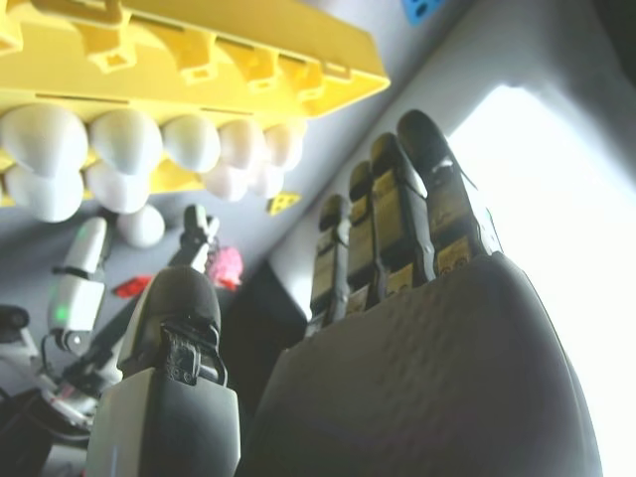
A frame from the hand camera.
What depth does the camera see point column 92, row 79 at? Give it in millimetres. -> 171 millimetres
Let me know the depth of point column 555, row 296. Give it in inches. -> 15.0 inches
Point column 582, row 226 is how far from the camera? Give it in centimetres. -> 32.7 centimetres
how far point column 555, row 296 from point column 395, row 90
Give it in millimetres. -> 316 millimetres
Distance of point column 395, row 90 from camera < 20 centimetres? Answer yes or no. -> No
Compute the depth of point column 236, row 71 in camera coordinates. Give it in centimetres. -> 22.9 centimetres
